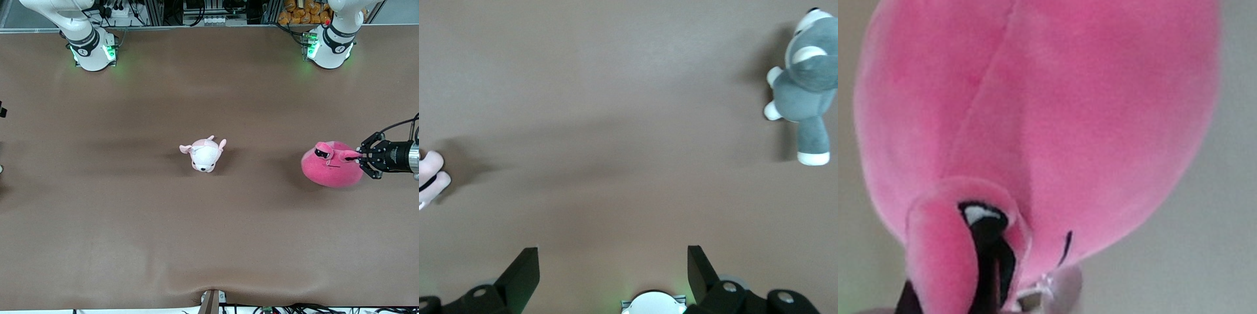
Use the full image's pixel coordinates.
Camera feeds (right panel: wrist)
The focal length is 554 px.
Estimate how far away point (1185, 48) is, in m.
0.187
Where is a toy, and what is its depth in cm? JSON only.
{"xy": [1056, 42], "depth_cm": 17.2}
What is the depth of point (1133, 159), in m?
0.178
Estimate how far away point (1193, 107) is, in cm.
19.4
